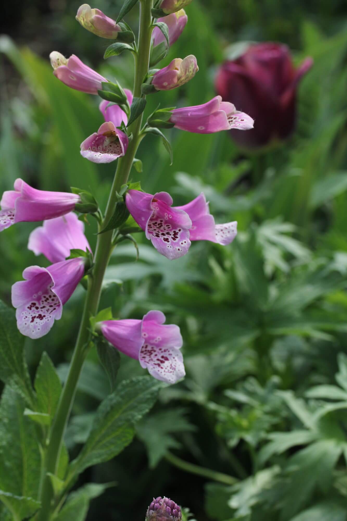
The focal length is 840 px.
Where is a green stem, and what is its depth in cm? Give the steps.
Pixel: (200, 470)
Endpoints: (165, 457), (236, 482)
Size in pixels = √((236 − 165)² + (482 − 457)²) = 75 px
True size ≈ 5.7 cm
Depth = focal length × true size ÷ size in pixels = 840 × 5.7 ÷ 75 = 63.8 cm
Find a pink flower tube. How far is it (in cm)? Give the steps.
Pixel: (149, 344)
Endpoints: (105, 320), (183, 366)
Size in pixels = √((183 − 105)² + (366 − 320)²) = 91 px
True size ≈ 4.4 cm
Depth = focal length × true size ÷ size in pixels = 840 × 4.4 ÷ 91 = 40.6 cm
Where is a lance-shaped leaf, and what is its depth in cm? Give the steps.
Pixel: (117, 421)
Endpoints: (73, 474), (150, 377)
Size in pixels = √((150 − 73)² + (474 − 377)²) = 124 px
True size ≈ 6.7 cm
Depth = focal length × true size ÷ size in pixels = 840 × 6.7 ÷ 124 = 45.4 cm
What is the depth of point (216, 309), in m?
0.67
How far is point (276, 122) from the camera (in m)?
0.86
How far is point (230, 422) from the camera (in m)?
0.57
